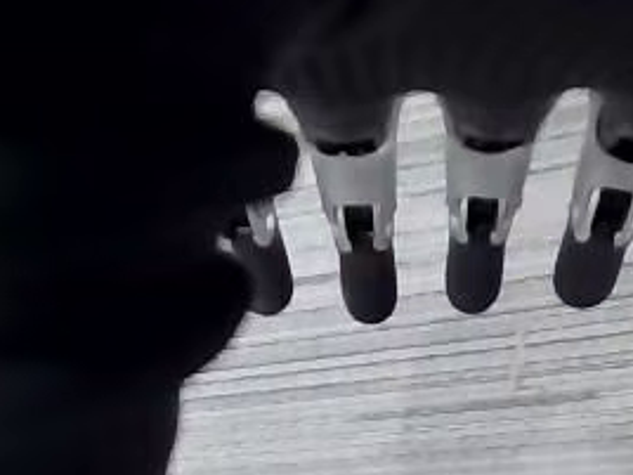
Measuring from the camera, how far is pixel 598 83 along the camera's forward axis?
0.290 feet

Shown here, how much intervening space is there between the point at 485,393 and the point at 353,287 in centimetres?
39.9

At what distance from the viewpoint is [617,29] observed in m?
0.07

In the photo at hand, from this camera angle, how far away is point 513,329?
0.55m

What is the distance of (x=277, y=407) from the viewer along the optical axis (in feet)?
2.03

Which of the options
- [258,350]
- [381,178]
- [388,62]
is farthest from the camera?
[258,350]

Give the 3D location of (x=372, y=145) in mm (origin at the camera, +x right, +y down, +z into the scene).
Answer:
(10, -15, 127)

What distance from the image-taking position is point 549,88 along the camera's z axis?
0.09 m

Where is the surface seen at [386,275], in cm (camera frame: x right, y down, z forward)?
(1.8, 0.9, 17.8)

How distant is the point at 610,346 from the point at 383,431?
0.20 metres

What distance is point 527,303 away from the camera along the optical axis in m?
0.55

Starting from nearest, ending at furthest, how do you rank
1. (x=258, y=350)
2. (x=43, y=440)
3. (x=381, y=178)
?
(x=43, y=440) → (x=381, y=178) → (x=258, y=350)

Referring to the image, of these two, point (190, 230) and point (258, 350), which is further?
point (258, 350)

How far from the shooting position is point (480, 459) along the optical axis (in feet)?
1.73

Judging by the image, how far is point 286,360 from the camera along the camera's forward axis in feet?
2.07

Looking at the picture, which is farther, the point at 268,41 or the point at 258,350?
the point at 258,350

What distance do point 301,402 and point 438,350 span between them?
13.0cm

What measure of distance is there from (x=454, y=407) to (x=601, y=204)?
43.2 centimetres

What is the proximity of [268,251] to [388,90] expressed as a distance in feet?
0.32

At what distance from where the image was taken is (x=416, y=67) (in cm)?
8.1

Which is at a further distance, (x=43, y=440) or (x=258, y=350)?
(x=258, y=350)

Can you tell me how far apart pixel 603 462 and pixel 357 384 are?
213 millimetres

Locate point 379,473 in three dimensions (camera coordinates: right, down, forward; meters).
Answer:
(0.051, 0.190, 0.559)
